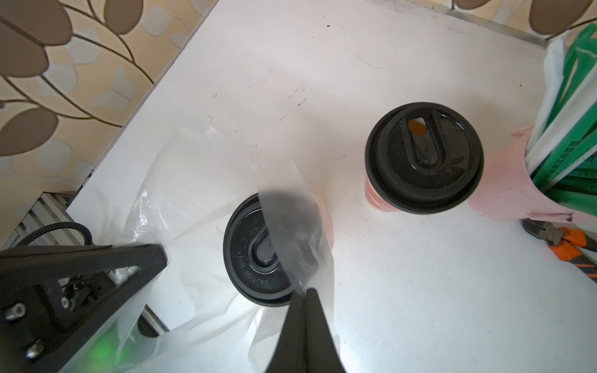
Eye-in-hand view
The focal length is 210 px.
Point to any lid. If something is missing from the image, reply 'NOT_FOUND'.
Answer:
(x=255, y=255)
